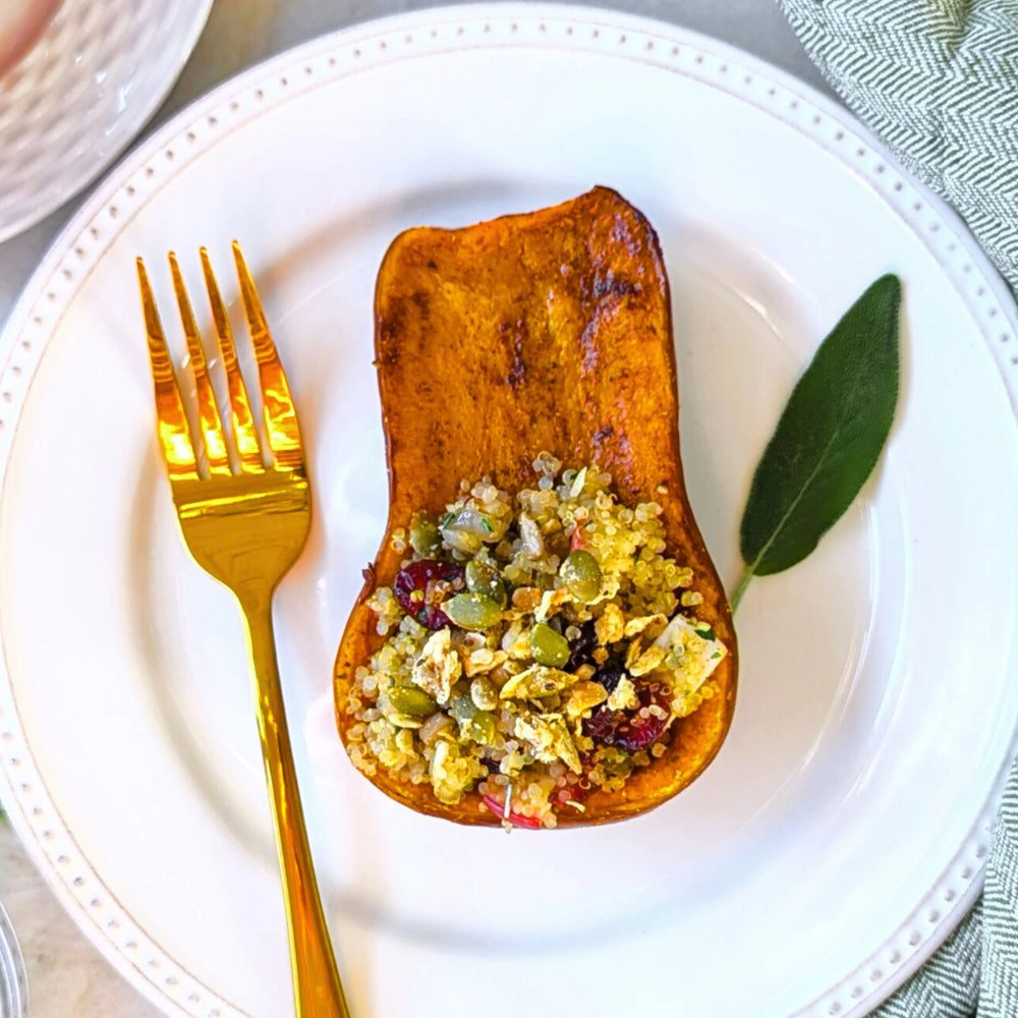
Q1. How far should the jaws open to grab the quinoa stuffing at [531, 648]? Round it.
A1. 3 in

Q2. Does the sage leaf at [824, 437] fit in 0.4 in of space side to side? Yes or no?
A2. no

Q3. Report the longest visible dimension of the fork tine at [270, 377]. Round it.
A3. 2 in

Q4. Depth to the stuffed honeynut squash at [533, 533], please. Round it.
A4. 12 in

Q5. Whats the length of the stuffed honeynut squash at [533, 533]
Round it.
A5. 5 in

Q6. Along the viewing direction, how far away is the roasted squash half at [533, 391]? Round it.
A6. 13 in

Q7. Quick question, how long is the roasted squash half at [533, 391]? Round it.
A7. 5 in

